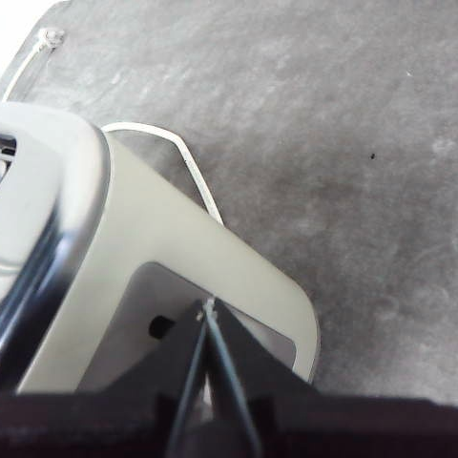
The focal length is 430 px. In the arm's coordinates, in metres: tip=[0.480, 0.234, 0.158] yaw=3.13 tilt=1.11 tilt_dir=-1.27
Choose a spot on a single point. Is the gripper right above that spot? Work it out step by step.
Single point: pixel (206, 311)
Spot straight below the gripper: (353, 428)
Offset right in the image ≈ 0.002 m
Offset up in the image ≈ 0.003 m
Image right, in the arm's axes = (cos(yaw), sin(yaw)) = (cos(3.13), sin(3.13)) = (-1.000, 0.012)
Image up, in the arm's axes = (-sin(yaw), cos(yaw)) = (-0.012, -1.000)
Move = offset right * image right + offset up * image up = 0.002 * (-1.000, 0.012) + 0.003 * (-0.012, -1.000) = (-0.002, -0.003) m
New position = tip + move = (0.480, 0.234) + (-0.002, -0.003) = (0.478, 0.231) m
Distance to move = sqrt((-0.002)^2 + (-0.003)^2) = 0.004 m
Lined up (within 0.02 m)? 0.004 < 0.02, so yes
